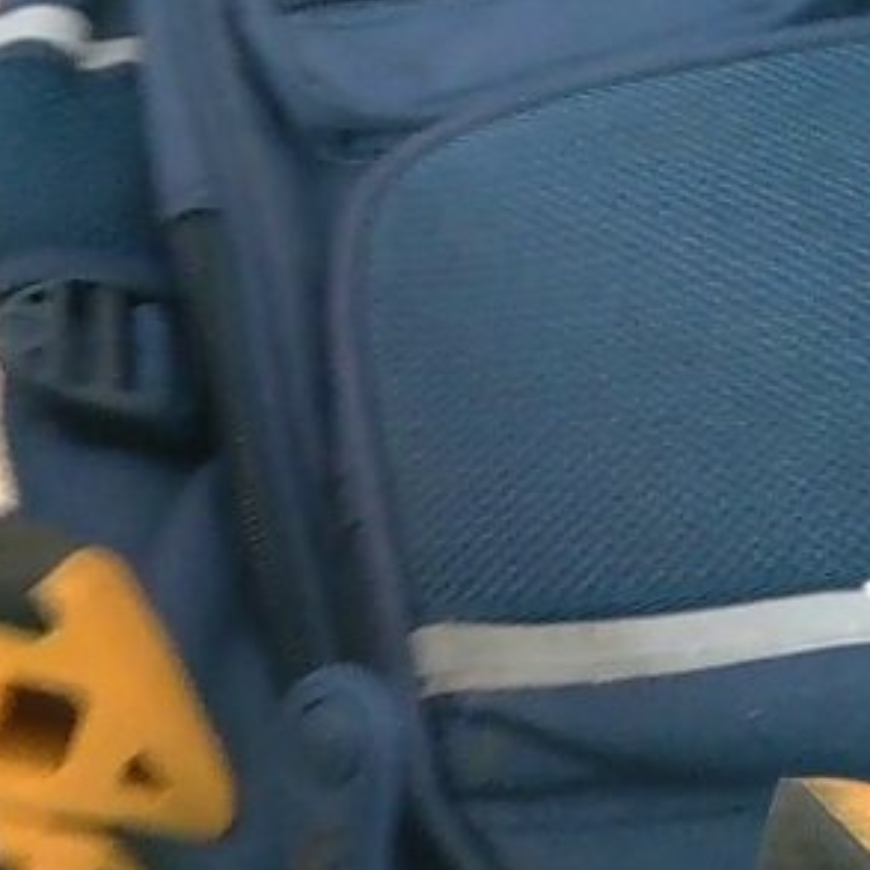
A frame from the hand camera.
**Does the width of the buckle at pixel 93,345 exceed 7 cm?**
no

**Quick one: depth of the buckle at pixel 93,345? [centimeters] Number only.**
21.8

